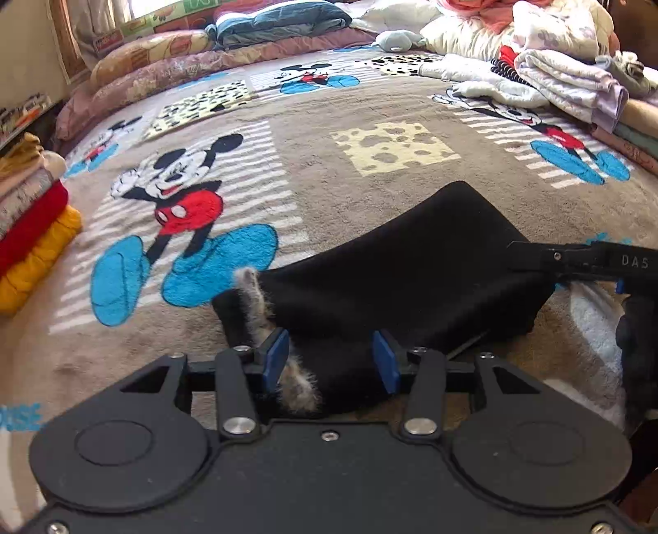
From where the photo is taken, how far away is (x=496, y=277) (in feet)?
0.580

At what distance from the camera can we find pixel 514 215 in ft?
0.868

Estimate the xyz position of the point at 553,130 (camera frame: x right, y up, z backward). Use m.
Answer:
(0.405, 0.244, -0.404)

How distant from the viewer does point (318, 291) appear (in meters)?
0.188

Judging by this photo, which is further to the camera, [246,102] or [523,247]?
[246,102]

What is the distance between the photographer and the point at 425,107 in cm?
45.8

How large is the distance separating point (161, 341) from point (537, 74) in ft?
2.457

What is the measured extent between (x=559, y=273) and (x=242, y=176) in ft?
1.092

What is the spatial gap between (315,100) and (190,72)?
764 millimetres

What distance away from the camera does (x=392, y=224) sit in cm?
20.7

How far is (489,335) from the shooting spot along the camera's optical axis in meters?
0.175

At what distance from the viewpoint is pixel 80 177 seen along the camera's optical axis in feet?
1.600

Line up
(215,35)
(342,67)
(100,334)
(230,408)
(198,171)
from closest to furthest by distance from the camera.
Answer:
(230,408) → (100,334) → (198,171) → (342,67) → (215,35)

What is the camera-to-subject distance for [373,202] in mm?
292

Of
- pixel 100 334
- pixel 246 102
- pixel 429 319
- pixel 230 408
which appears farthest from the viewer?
pixel 246 102

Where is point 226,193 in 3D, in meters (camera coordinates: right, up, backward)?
(-0.118, 0.081, -0.327)

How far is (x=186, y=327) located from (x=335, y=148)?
0.279 meters

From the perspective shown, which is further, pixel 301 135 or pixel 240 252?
pixel 301 135

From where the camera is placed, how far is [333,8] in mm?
946

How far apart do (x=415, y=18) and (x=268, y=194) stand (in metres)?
1.186

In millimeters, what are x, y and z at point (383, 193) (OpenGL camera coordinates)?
(54, 72, -300)

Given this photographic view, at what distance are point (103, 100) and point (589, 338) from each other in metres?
1.502

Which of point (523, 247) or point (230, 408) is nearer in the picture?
point (230, 408)
